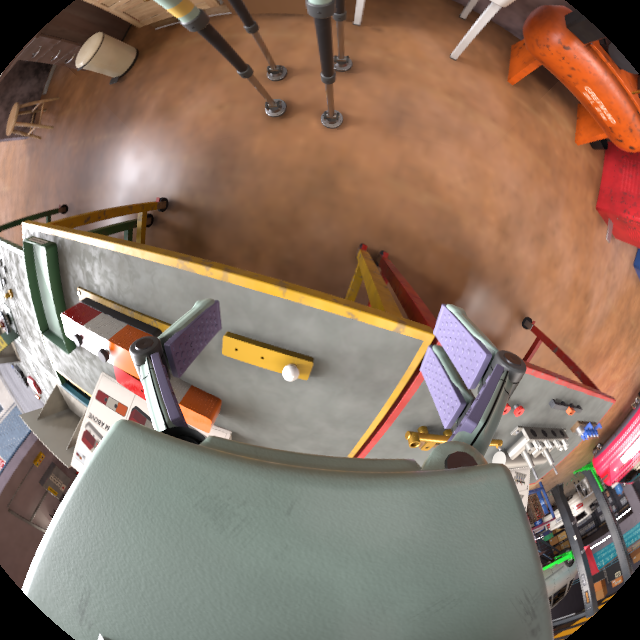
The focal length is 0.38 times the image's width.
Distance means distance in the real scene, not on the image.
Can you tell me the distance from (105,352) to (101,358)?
0.02 m

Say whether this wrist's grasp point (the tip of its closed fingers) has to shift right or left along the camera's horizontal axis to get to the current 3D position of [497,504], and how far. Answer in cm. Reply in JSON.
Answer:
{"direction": "right", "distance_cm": 2.8}

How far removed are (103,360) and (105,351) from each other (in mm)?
19

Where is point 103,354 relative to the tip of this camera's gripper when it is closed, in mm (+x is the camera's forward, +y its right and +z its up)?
(167, -375, -56)

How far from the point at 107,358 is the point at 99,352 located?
19 mm

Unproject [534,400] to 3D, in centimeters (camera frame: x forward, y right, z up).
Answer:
(41.0, 52.9, -19.8)

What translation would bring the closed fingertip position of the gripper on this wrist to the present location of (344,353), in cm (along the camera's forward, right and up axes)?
(24.6, 3.5, -4.9)

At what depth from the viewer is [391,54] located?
60.6 centimetres

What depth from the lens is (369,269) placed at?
702 mm

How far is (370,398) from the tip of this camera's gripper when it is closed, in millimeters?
332

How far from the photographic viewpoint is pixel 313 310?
0.35m

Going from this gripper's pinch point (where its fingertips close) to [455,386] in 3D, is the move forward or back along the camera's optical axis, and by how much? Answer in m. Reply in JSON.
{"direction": "back", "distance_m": 0.032}

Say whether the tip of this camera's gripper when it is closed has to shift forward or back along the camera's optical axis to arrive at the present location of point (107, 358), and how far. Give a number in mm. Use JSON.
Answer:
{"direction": "forward", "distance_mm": 176}

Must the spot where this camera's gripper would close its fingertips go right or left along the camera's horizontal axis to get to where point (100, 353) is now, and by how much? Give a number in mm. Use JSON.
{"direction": "left", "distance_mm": 383}

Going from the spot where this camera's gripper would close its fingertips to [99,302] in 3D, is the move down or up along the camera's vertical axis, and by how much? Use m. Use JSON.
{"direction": "up", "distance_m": 0.041}

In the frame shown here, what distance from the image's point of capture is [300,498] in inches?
1.15

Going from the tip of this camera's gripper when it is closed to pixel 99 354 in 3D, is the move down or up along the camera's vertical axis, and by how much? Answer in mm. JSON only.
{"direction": "down", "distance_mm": 57}

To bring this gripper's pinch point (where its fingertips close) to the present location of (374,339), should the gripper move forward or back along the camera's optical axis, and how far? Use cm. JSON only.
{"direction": "forward", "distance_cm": 23.1}

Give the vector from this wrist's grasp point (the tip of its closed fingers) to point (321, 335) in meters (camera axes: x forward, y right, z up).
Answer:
(0.234, -0.001, -0.020)

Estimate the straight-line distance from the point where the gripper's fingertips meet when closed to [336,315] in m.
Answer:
0.22
